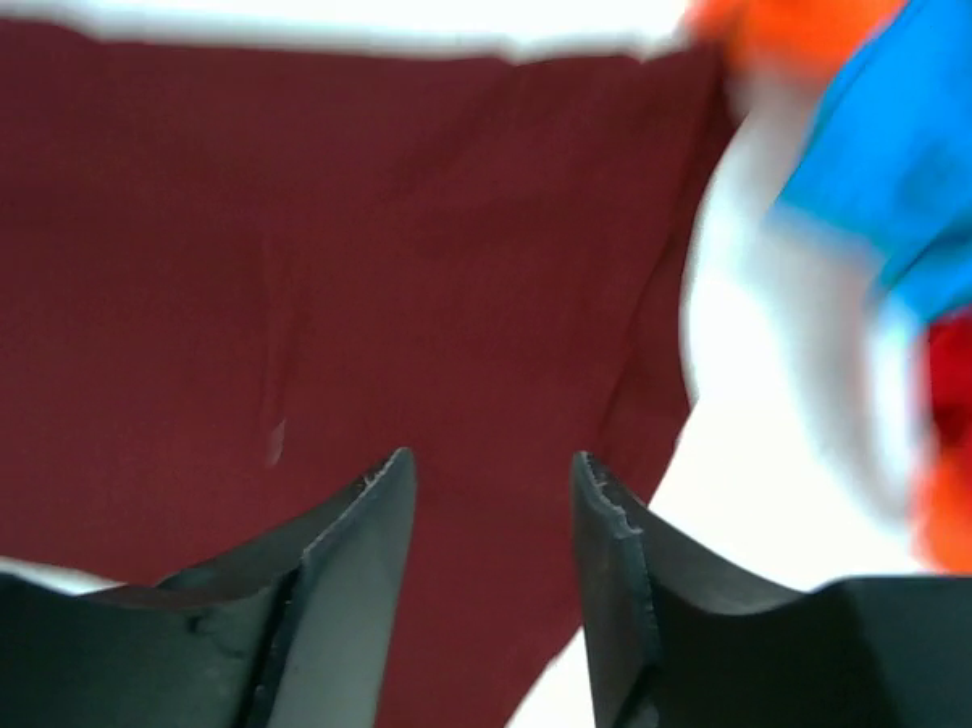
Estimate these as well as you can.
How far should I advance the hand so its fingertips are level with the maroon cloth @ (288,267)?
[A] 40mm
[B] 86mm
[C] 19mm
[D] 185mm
[D]

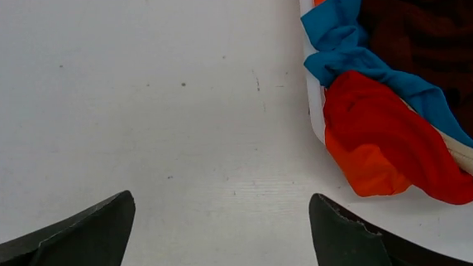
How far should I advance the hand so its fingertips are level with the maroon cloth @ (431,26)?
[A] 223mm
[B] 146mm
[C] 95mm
[A]

